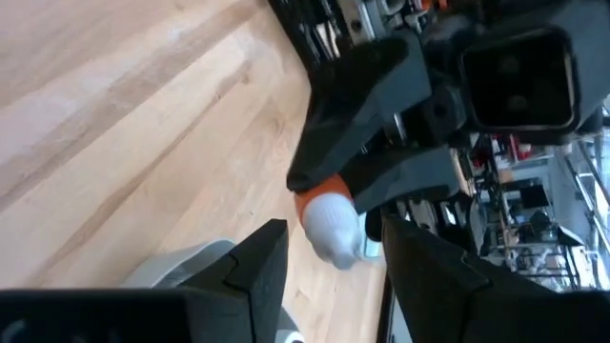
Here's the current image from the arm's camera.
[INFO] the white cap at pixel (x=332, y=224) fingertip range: 1.2 cm
